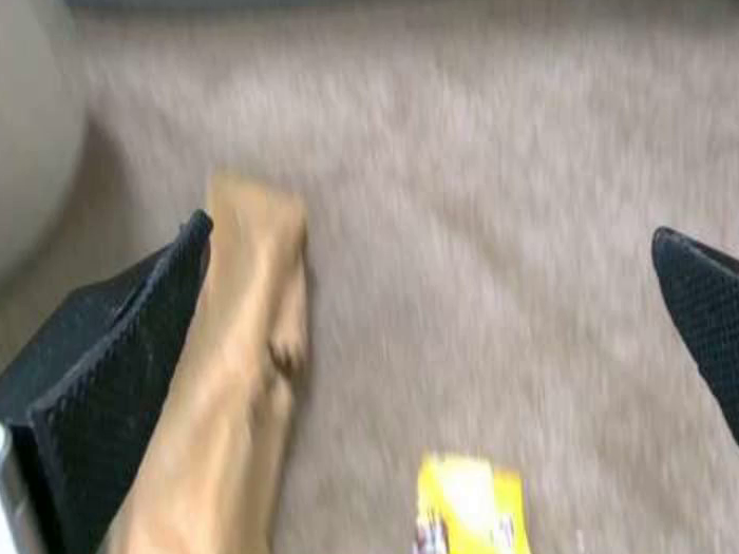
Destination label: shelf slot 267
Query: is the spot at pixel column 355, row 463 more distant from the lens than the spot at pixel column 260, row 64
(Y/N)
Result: N.
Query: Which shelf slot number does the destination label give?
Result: Slot 267
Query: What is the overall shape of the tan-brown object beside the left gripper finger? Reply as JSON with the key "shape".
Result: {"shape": "long and narrow"}
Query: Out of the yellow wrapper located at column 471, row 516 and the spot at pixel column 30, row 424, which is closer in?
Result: The spot at pixel column 30, row 424.
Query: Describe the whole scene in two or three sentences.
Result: Two black gripper fingers reach in from the left and right over a soft-looking beige-grey surface. A crumpled tan-brown item lies by the left finger, and part of a bright yellow item shows at the bottom edge. A pale, rounded object is partly visible at the upper left.
